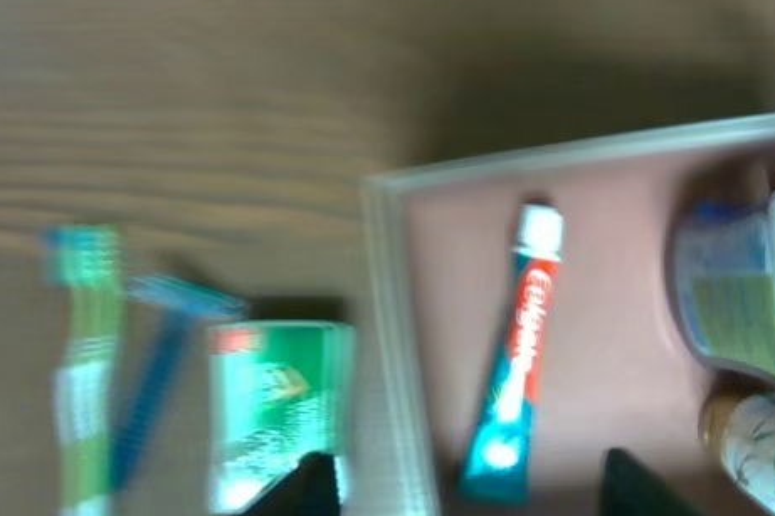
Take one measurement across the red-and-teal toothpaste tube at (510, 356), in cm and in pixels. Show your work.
Actual size ≈ 14.9 cm
Edges: (491, 501), (532, 205)
Size in the image = sqrt((532 - 491)^2 + (501 - 205)^2) = 299 px
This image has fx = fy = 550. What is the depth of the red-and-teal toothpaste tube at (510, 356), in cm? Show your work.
Distance = focal length * actual size / size in the image = 550 * 14.9 / 299 = 27.4 cm
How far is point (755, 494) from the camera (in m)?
0.226
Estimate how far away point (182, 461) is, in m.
0.278
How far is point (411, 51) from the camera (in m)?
0.276
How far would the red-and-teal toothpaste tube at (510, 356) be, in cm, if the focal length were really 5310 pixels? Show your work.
Distance = focal length * actual size / size in the image = 5310 * 14.9 / 299 = 264.6 cm
